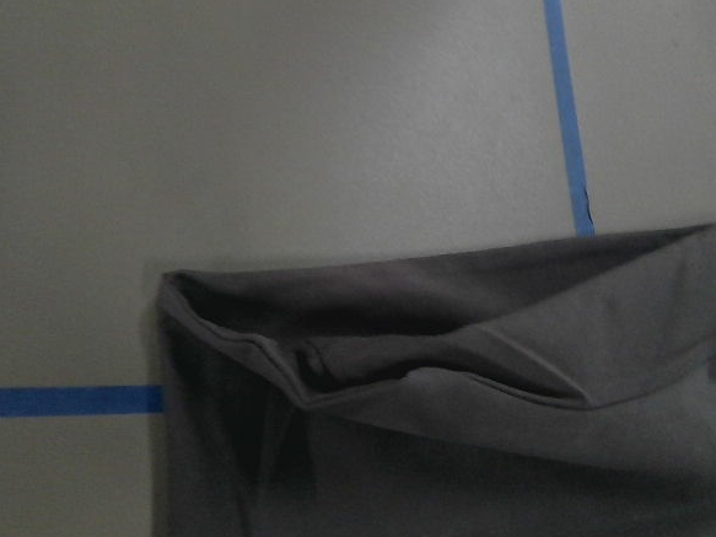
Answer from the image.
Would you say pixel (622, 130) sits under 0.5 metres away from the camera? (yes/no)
Yes.
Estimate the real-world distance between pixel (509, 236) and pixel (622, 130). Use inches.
About 3.7 inches.
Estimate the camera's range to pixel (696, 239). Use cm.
Somewhere near 28.0 centimetres.
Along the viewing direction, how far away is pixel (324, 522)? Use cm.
That's 21.2 centimetres.
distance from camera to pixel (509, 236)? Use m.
It's 0.262 metres away.
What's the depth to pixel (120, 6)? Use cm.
Somewhere near 25.7 centimetres.
